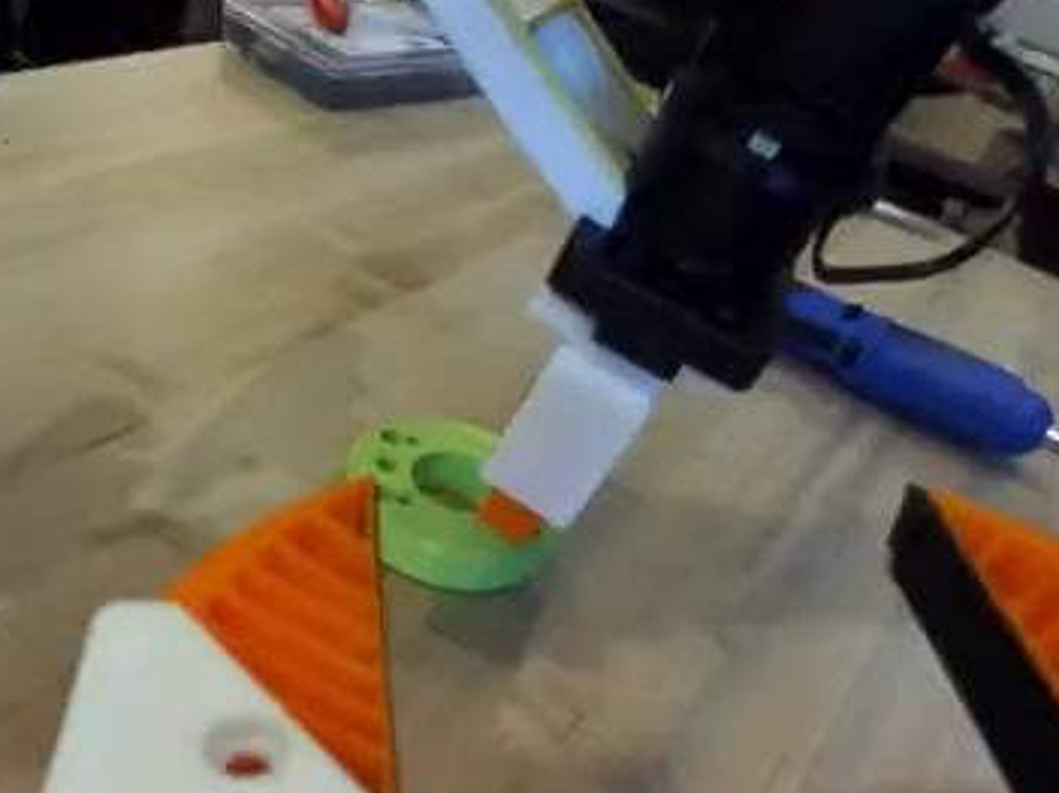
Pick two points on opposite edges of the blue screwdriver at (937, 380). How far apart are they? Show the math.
True span ~ 4.7 cm
Edge pixels: (918, 427), (952, 346)
Span in the image = sqrt((952 - 918)**2 + (427 - 346)**2) = 88 px
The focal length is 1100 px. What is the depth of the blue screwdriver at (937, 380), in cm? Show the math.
Depth = focal length * true span / span in the image = 1100 * 4.7 / 88 = 58.8 cm
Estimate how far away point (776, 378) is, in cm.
62.4
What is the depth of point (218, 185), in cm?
64.7
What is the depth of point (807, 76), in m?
0.263
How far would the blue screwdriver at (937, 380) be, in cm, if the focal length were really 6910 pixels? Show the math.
Depth = focal length * true span / span in the image = 6910 * 4.7 / 88 = 369.1 cm
